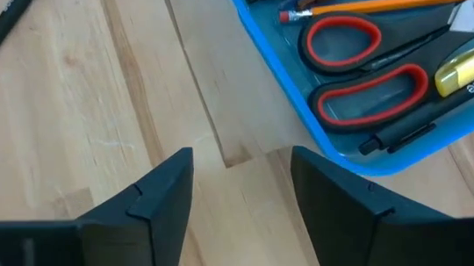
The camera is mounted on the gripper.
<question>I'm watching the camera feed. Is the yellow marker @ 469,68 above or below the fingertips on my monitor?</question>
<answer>above</answer>
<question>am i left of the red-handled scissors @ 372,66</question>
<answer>yes</answer>
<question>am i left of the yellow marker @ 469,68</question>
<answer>yes</answer>
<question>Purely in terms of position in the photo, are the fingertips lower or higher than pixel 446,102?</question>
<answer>lower</answer>
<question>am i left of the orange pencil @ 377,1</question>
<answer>yes</answer>
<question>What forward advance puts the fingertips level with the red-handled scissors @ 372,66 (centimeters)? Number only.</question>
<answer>6.9</answer>
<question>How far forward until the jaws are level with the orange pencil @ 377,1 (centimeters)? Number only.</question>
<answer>8.6</answer>
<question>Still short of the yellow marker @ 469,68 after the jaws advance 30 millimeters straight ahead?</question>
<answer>yes</answer>
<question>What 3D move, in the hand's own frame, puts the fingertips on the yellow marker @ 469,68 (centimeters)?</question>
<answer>right 11.8 / up 2.6 / forward 5.1</answer>
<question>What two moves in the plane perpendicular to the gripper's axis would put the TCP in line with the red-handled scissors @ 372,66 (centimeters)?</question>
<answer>right 7.7 / up 2.4</answer>
